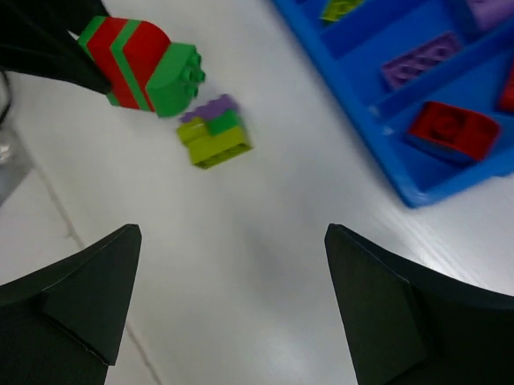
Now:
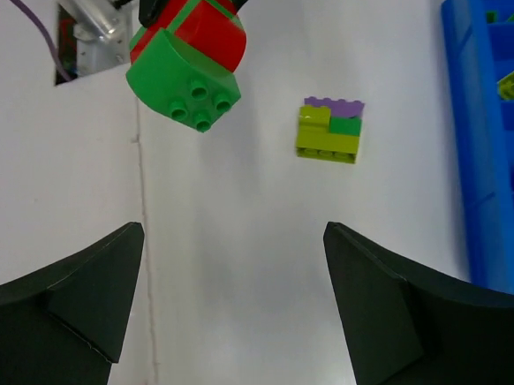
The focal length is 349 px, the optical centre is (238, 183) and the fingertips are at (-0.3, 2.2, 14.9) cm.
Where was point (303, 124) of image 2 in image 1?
[188, 142]
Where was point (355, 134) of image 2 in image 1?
[235, 124]
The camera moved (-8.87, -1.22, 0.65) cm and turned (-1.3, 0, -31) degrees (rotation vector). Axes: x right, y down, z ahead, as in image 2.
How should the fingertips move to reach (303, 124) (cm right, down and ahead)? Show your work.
In image 1: (188, 142)
Lens distortion: small
Without the rotation = (188, 142) rotated by (1.3, 0, 31) degrees = (218, 114)
Parallax in x = 218 - 303 = -85 px
Pixels from centre = 218 - 238 = -20 px
Depth = (focal length · move right - pixels from centre · move ahead) / parallax = (349 · (-8.87) - (-20) · 0.65) / (-85) = (-3095.63 - (-13)) / (-85) = -3082.63 / (-85) = 36.3 cm
Right of the camera = (x - centre x) · depth / focal length = (303 - 238) · 36.3 / 349 = 6.8 cm
Down from the camera = (y - centre y) · depth / focal length = (124 - 183) · 36.3 / 349 = -6.1 cm
Offset = (right, down, depth) - fingertips = (6.8, -6.1, 36.3) - (-0.3, 2.2, 14.9) = (7.1, -8.3, 21.4) cm
Would the fingertips close on that exact spot? no
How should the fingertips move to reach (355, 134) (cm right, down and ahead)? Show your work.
In image 1: (235, 124)
Lens distortion: small
Without the rotation = (235, 124) rotated by (1.3, 0, 31) degrees = (268, 123)
Parallax in x = 268 - 355 = -87 px
Pixels from centre = 268 - 238 = 30 px
Depth = (focal length · move right - pixels from centre · move ahead) / parallax = (349 · (-8.87) - 30 · 0.65) / (-87) = (-3095.63 - 19.5) / (-87) = -3115.13 / (-87) = 35.8 cm
Right of the camera = (x - centre x) · depth / focal length = (355 - 238) · 35.8 / 349 = 12.0 cm
Down from the camera = (y - centre y) · depth / focal length = (134 - 183) · 35.8 / 349 = -5.0 cm
Offset = (right, down, depth) - fingertips = (12.0, -5.0, 35.8) - (-0.3, 2.2, 14.9) = (12.3, -7.2, 20.9) cm
Would the fingertips close on that exact spot? no
